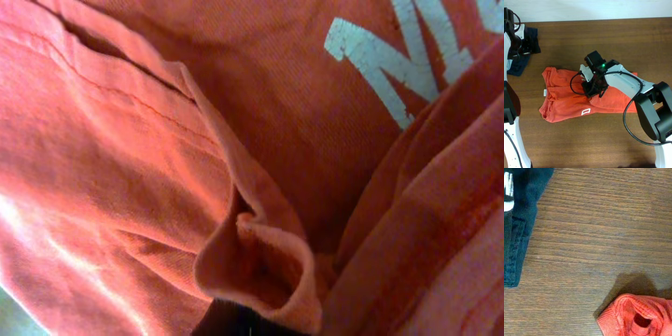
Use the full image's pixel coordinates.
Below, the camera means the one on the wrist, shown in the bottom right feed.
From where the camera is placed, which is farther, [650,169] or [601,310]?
[601,310]

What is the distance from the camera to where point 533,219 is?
0.16 meters

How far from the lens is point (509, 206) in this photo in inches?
5.28

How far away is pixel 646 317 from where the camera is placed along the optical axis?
19.0cm

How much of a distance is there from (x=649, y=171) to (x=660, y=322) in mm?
130

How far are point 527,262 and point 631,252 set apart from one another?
3.69 inches

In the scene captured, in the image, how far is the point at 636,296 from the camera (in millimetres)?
199

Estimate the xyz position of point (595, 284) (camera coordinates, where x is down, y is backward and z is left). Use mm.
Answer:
(30, -201, -7)

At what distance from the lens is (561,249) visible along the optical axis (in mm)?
188

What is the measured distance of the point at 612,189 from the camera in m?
0.18

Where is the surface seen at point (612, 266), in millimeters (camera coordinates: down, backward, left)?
(13, -201, -22)

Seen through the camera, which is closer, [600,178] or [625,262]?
[600,178]

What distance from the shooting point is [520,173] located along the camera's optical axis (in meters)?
0.14

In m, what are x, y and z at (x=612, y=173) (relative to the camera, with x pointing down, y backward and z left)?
(-0.066, -0.182, -0.021)

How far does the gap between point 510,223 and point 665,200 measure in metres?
0.14

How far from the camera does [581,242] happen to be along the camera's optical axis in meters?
0.19

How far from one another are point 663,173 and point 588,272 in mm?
110

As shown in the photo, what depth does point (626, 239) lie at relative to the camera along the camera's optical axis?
19.7 cm

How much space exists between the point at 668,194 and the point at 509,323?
185 millimetres

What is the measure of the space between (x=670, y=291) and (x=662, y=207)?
0.279ft
